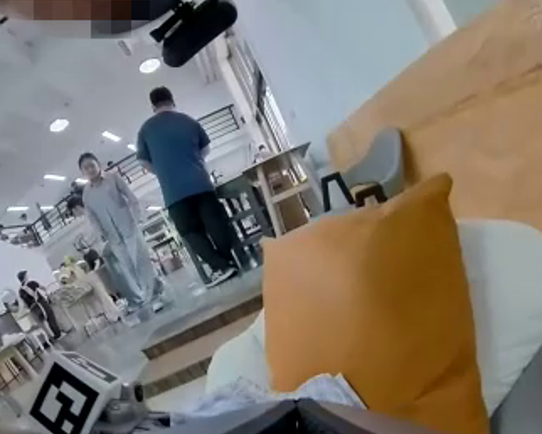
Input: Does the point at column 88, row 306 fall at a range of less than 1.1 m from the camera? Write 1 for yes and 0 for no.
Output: 0
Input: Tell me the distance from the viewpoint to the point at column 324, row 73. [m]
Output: 1.66 m
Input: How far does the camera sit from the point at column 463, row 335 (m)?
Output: 0.25 m
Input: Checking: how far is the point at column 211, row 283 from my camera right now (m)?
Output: 2.21 m
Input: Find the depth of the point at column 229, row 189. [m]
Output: 2.39 m
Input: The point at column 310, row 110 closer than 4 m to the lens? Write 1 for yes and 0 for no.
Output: 1
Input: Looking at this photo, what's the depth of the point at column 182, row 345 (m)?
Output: 1.60 m
